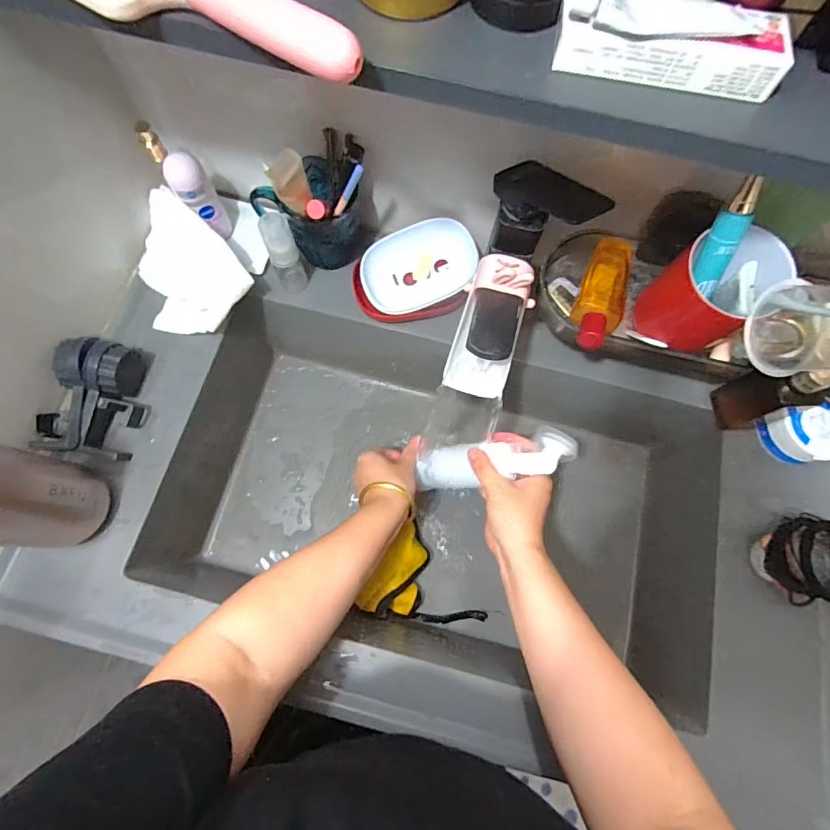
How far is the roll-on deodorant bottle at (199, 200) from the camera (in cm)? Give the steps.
Opposite edges: (168, 154), (230, 237)
True size ≈ 11.3 cm
Size in pixels = sqrt((230 - 168)^2 + (237 - 154)^2) = 104 px
Focal length ≈ 450 px
Depth = focal length * true size / size in pixels = 450 * 11.3 / 104 = 48.9 cm
